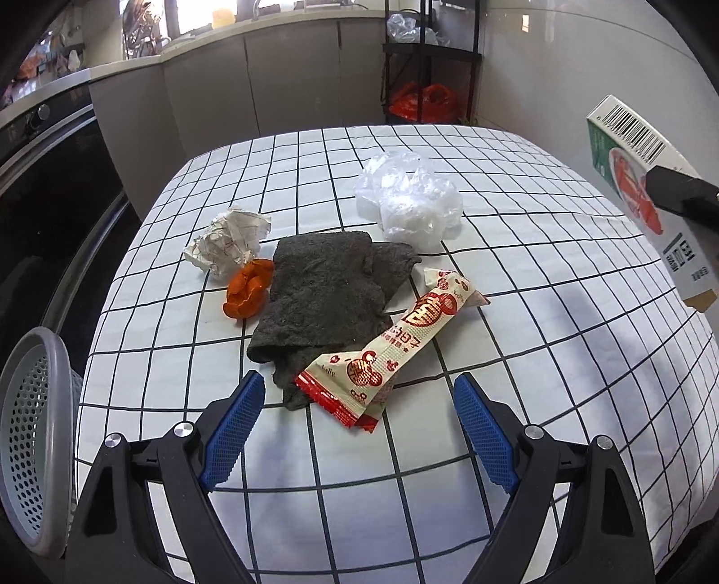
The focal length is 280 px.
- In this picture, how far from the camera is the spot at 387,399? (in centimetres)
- Roughly 13.8 centimetres from the viewpoint.
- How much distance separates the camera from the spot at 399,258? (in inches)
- Roughly 6.7 inches from the viewpoint.
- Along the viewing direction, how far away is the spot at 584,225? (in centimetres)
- Close to 23.9 centimetres.
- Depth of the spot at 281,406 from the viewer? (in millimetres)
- Its depth is about 137 millimetres.
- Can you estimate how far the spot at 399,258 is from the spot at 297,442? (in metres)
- ~0.123 metres
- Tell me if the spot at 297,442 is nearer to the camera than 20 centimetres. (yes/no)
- yes
